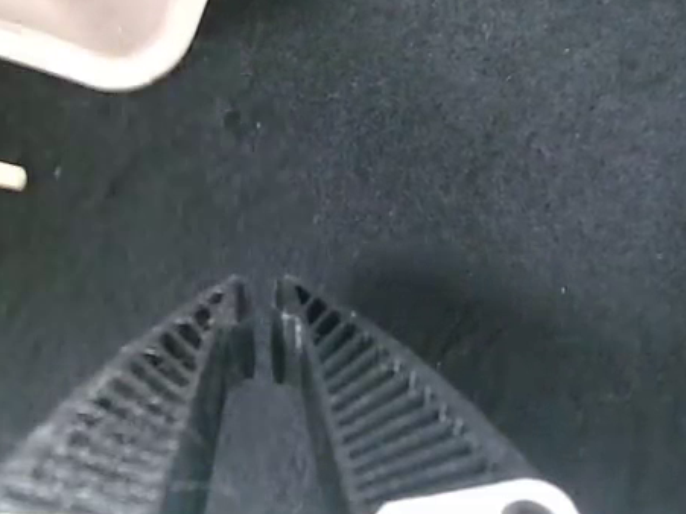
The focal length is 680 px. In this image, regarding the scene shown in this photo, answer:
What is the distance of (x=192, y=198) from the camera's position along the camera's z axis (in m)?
0.16

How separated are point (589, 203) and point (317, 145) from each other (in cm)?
6.3

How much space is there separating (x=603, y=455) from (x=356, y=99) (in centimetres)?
9.5

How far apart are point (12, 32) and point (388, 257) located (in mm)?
106

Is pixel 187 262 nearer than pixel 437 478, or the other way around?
pixel 437 478

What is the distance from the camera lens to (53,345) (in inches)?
6.13

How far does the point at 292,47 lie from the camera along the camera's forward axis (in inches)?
6.52

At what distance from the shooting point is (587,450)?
0.15m

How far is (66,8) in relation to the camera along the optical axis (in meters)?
0.14

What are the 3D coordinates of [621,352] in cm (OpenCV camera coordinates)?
(5.9, 2.0, 14.9)

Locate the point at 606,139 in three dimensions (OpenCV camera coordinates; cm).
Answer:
(6.0, -2.7, 15.8)

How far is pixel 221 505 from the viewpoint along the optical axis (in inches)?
5.83

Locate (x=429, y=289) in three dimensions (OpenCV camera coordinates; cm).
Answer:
(1.9, 0.7, 15.4)

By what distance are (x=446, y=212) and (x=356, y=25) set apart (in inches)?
2.04

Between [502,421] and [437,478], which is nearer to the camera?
[437,478]

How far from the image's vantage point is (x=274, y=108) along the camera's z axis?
16.3 cm

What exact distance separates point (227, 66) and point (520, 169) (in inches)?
2.94

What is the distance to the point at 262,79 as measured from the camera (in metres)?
0.16

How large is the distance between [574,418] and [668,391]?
20mm

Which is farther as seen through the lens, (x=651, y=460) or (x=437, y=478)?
(x=651, y=460)

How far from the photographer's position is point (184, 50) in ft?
0.54
